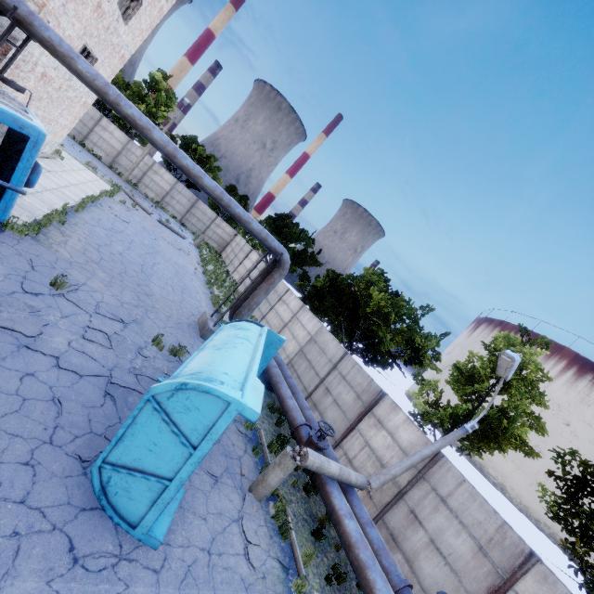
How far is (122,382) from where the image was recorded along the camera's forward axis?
7.20 meters

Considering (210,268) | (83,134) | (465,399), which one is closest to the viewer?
(465,399)

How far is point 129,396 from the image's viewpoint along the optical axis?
7039mm

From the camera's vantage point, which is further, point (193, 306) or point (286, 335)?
point (286, 335)

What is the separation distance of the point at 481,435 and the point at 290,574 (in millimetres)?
10968

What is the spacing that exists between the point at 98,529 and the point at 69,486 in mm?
806

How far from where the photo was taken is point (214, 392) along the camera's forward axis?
453 centimetres

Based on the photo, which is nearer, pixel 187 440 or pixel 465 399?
pixel 187 440

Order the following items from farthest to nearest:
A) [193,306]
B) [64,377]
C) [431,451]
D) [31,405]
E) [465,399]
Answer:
[465,399]
[193,306]
[431,451]
[64,377]
[31,405]

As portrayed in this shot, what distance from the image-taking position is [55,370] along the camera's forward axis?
244 inches

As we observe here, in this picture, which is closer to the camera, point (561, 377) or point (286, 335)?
point (286, 335)

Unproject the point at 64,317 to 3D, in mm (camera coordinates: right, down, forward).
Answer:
(-6021, 541, 7691)

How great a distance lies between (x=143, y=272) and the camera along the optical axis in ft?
46.9

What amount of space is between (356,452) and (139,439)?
354 inches

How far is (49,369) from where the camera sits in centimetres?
611

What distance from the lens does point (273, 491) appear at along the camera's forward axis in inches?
313

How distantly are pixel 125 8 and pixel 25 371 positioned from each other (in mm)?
21962

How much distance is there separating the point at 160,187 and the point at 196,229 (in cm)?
605

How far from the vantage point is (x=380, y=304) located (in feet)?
56.6

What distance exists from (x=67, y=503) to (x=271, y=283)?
32.6 feet

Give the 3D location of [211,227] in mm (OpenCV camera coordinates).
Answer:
(-10876, -8760, 37625)

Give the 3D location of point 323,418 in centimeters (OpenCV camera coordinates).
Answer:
(117, 537, 1318)

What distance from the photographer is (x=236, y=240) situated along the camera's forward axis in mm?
37812
